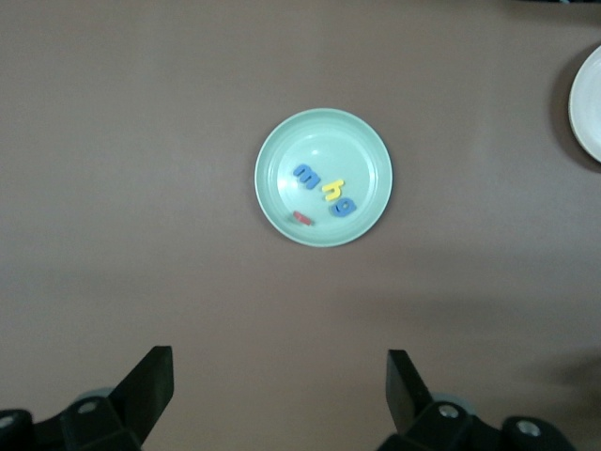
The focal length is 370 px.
Point to the green plate, then give the depth in millimetres.
(361,141), 540 mm
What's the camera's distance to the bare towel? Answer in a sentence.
I can't spot any bare towel.
